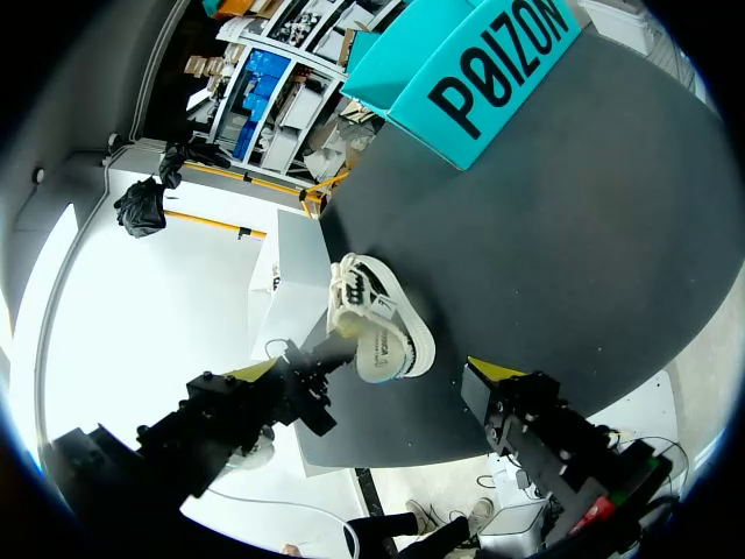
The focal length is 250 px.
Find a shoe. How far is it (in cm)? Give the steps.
Pixel: (378, 320)
Opposite edges: (347, 338), (408, 299)
Apparent size = √((408 - 347)² + (338 - 299)²) = 72 px
Real size ≈ 10.1 cm
Depth = focal length · real size / apparent size = 250 · 10.1 / 72 = 35.1 cm
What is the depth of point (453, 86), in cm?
21.2
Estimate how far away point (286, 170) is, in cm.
221.5
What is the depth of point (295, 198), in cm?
223.6
